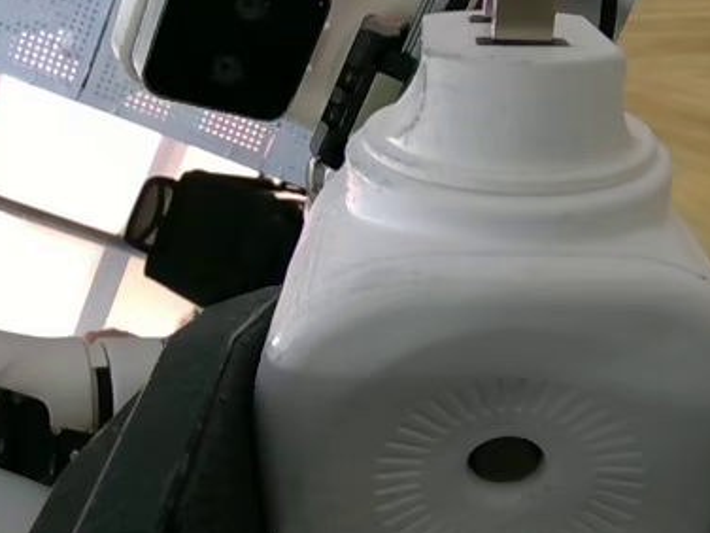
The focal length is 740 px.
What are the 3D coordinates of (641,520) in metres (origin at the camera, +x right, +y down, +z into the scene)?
(0.032, 0.028, 0.081)

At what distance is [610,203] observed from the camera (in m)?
0.073

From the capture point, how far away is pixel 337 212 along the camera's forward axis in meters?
0.085

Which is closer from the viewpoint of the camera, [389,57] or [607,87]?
[607,87]

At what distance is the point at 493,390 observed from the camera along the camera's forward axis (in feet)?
0.242

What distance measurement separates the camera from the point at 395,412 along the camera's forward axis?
0.247 feet

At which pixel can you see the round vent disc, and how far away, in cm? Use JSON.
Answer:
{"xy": [503, 462], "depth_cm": 8.2}

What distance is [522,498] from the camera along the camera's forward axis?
8.2 centimetres

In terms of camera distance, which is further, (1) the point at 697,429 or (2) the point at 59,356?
(2) the point at 59,356

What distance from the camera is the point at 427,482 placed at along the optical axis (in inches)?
3.19

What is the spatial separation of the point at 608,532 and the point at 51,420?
0.285m

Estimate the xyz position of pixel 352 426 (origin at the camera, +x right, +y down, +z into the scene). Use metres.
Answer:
(0.000, 0.016, 0.076)

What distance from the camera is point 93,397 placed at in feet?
1.091

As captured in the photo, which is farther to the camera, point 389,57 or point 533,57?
point 389,57

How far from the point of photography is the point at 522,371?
0.237 feet

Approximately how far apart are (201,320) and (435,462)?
0.031 m
